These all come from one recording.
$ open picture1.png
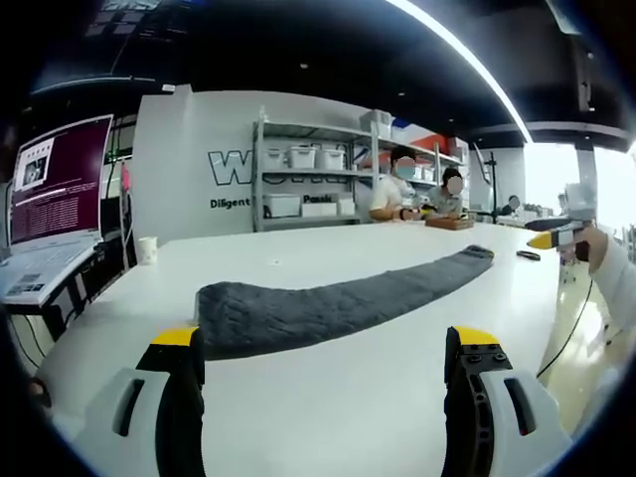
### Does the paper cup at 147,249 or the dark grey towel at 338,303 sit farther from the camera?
The paper cup

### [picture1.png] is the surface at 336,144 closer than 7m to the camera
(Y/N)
Y

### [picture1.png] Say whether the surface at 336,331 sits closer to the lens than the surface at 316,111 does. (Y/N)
Y

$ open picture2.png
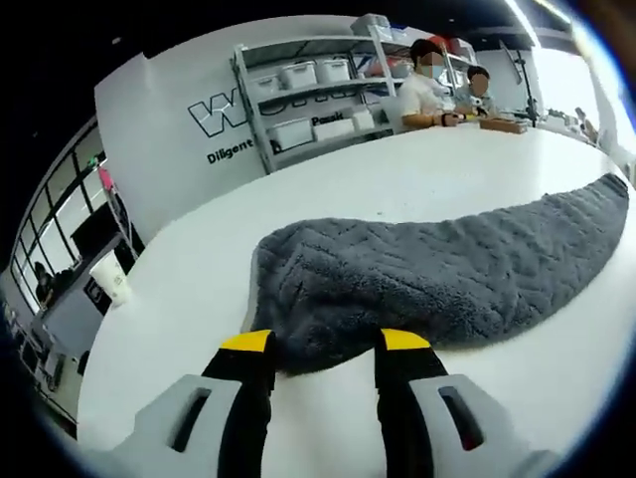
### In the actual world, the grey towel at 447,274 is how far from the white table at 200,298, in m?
About 0.24m

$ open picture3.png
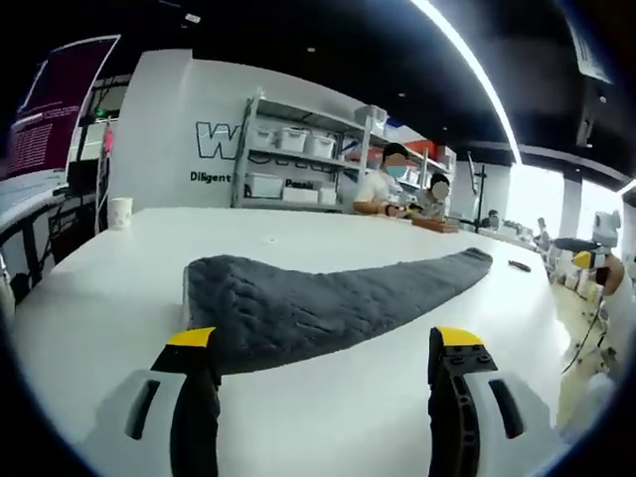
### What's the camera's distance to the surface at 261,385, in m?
About 0.12m

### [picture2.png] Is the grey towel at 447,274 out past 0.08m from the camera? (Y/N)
Y

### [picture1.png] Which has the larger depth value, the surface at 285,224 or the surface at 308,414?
The surface at 285,224

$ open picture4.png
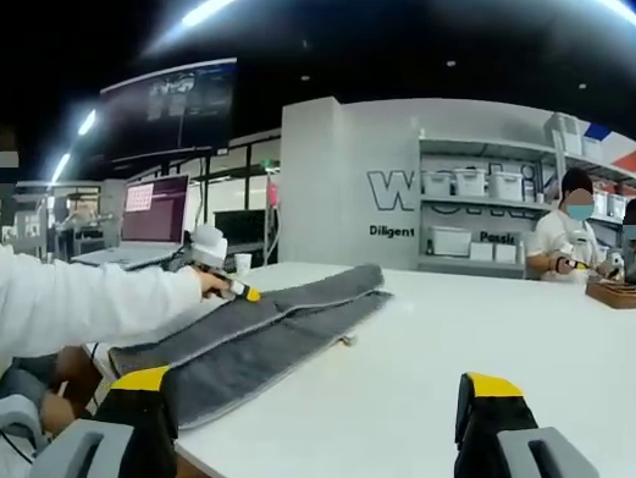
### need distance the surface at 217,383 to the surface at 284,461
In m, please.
About 0.15m

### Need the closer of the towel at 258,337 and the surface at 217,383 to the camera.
The surface at 217,383

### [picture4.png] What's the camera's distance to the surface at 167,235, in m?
About 0.72m

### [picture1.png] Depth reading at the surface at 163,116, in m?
About 1.80m

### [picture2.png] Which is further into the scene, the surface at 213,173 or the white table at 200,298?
The surface at 213,173

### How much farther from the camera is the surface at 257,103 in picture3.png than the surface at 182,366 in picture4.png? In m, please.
1.44m

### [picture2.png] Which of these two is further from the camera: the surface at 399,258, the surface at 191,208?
The surface at 191,208

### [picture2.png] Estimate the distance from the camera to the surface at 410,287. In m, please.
About 0.11m

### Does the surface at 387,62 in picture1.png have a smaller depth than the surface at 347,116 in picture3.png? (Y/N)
Y

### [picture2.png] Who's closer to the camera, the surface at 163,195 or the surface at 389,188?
The surface at 389,188

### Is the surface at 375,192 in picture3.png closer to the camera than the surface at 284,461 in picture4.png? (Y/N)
N

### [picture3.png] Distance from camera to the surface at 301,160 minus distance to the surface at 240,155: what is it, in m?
About 0.53m

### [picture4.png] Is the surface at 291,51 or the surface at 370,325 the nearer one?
The surface at 370,325

